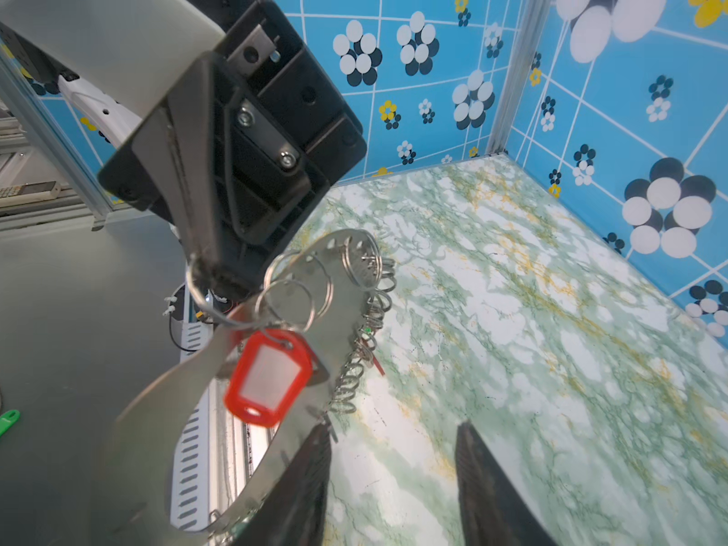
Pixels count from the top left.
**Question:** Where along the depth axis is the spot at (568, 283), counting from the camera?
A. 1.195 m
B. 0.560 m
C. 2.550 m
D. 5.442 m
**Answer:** B

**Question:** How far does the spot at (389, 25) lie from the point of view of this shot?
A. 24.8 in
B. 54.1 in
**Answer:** A

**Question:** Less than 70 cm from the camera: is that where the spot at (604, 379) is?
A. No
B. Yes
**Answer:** B

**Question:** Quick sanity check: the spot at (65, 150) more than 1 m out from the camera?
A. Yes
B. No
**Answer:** B

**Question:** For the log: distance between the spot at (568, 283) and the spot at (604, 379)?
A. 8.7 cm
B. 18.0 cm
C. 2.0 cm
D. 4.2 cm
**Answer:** B

